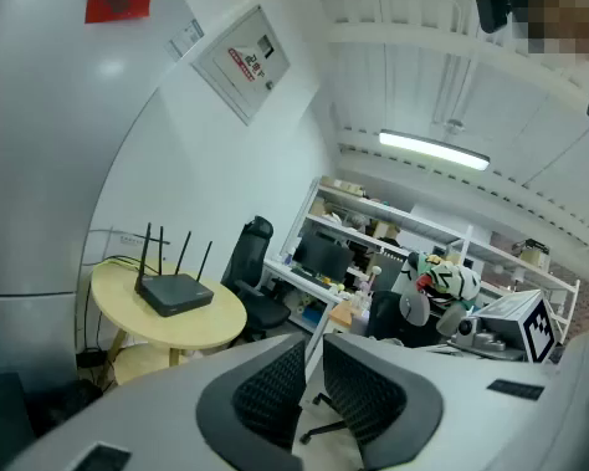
How far back from the lens is the table seen at x=204, y=318, in metres?
0.61
How far is the spot at x=277, y=223 beyond the spot at x=190, y=214 as seen from the camera, in metres?
1.12
For this image, determine the depth of the spot at x=324, y=172. Give it in metres.
2.56
i need the depth for the spot at x=328, y=101
Give it in metres.
1.93
4 m — is the spot at x=378, y=123 closer than that to the camera?
yes
how far away is the spot at x=255, y=81 from the camera in this shot
Give it in metres.
0.92
I'd like the distance from the camera to the spot at x=153, y=242. Give it in metres.
0.84
I'm wondering how far the spot at x=255, y=81 is from the table seen at x=204, y=318. Give it in metres.
1.22
